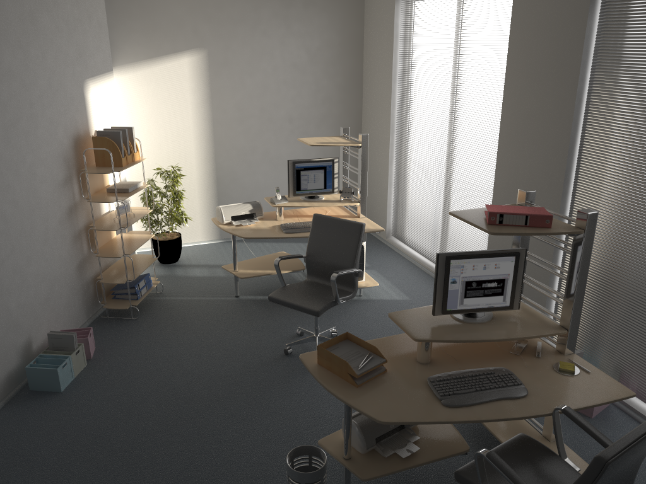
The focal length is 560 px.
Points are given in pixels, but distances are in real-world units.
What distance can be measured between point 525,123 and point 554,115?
310 millimetres

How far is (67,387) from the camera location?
412cm

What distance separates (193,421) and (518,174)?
315 centimetres

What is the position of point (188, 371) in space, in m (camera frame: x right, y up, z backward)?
(-1.03, -1.00, -4.32)

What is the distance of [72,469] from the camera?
131 inches

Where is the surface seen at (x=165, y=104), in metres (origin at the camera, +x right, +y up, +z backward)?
(-1.80, 1.57, -6.39)

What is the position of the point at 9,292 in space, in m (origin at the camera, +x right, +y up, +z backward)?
(-2.23, -0.36, -3.98)

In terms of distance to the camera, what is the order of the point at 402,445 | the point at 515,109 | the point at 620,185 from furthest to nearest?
the point at 515,109 > the point at 620,185 > the point at 402,445

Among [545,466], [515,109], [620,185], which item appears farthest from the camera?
[515,109]

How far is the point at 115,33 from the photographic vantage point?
598 centimetres

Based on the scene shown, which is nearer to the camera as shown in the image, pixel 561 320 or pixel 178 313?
pixel 561 320

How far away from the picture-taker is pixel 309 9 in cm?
663

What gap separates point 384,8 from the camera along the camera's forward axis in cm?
638

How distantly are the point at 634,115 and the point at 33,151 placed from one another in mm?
4219

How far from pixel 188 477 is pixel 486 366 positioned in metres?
1.83

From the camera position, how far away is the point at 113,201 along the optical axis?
4726mm

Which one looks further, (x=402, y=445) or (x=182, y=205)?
(x=182, y=205)

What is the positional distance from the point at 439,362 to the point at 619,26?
249 centimetres

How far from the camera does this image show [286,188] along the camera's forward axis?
23.7ft

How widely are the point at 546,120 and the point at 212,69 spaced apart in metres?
3.85

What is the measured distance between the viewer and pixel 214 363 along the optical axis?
14.5 ft

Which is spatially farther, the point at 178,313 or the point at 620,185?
the point at 178,313

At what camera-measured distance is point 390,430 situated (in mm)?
3180
